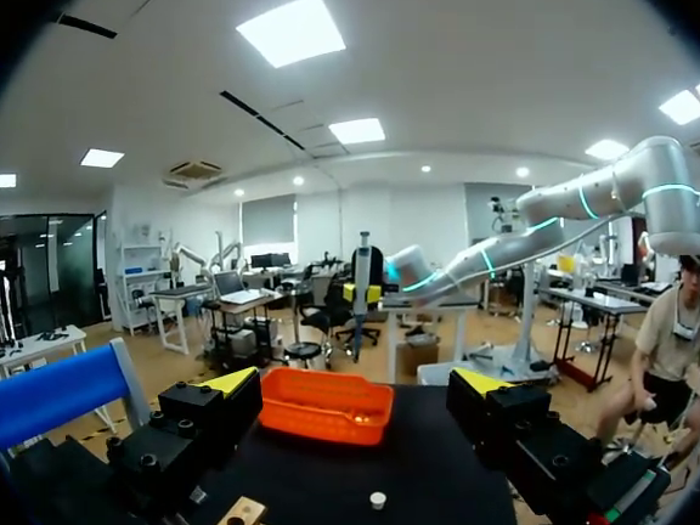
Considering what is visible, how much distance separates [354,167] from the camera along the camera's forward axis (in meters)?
4.128

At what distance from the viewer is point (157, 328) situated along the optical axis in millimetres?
3355

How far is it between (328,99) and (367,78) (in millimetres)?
489

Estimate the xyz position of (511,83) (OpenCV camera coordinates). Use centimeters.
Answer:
(141.9, -163.7, 154.6)

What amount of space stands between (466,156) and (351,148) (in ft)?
5.645

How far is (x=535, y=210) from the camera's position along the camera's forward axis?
0.502 meters

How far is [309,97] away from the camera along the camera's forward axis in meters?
2.113

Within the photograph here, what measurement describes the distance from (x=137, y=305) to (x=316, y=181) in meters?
3.966

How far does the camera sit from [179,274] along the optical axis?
8.341ft

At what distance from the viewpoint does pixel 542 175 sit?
144.65 inches

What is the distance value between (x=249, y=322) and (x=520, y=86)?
12.631ft

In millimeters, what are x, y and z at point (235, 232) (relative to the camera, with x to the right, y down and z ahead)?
(-2949, -794, 6161)

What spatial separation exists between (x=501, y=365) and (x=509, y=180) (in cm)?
404.2

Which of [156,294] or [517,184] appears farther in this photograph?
[517,184]

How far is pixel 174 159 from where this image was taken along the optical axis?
9.473 ft

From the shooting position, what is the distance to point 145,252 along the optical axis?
11.933 ft

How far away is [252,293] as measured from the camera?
7.700 feet

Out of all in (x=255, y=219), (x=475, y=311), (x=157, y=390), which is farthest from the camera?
(x=255, y=219)

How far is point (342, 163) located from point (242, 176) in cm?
179.4

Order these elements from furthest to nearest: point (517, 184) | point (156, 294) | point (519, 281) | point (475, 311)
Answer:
point (517, 184), point (475, 311), point (519, 281), point (156, 294)

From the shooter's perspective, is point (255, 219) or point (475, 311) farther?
point (255, 219)

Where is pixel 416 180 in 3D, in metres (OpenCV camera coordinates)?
(1.343, -1.688, 4.976)

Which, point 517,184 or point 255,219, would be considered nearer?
point 517,184
